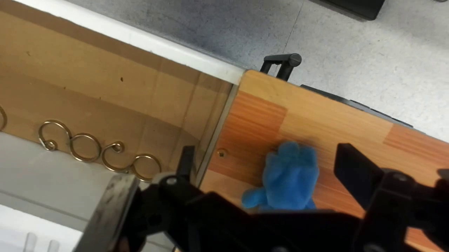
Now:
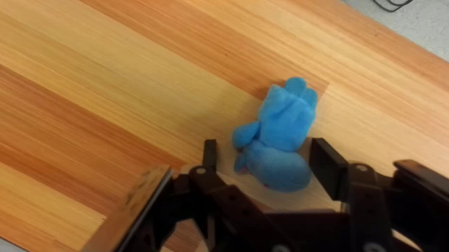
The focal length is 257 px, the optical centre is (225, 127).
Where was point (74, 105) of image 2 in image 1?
out of view
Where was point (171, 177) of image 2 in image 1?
on the gripper
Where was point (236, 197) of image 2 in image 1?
on the gripper
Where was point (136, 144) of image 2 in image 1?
out of view
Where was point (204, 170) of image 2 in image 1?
on the gripper
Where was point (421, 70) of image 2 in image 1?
out of view
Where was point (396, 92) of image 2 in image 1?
out of view
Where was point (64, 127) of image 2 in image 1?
out of view
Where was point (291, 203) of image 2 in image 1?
out of view
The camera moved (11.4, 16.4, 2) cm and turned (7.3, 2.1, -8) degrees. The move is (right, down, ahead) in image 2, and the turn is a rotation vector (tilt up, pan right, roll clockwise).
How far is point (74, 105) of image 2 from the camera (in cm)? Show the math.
In image 1: out of view, so can't triangulate
Estimated depth ≈ 17.0 cm
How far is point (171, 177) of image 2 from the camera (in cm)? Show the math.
In image 1: it moves with the camera, so can't triangulate
Estimated depth ≈ 11.5 cm
